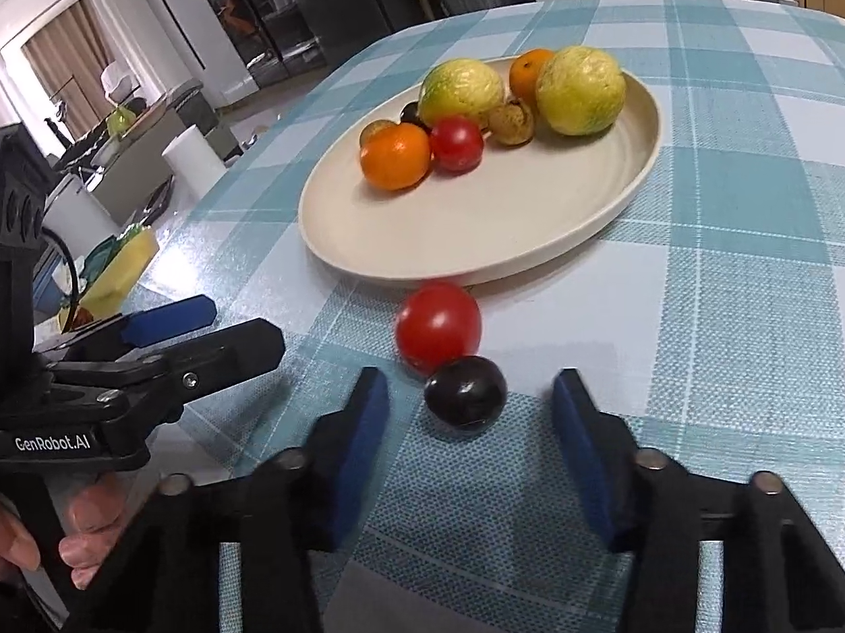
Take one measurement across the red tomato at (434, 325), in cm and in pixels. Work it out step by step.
Real size ≈ 3.0 cm
Edge pixels: (396, 343), (478, 306)
Apparent size = √((478 - 396)² + (343 - 306)²) = 90 px
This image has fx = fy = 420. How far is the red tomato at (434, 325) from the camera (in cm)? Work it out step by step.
Distance from the camera = focal length × real size / apparent size = 420 × 3.0 / 90 = 14.0 cm
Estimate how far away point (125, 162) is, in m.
0.834
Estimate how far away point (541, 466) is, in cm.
11.7
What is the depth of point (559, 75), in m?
0.181
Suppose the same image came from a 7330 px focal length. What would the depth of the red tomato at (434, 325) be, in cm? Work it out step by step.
Distance from the camera = focal length × real size / apparent size = 7330 × 3.0 / 90 = 244.3 cm
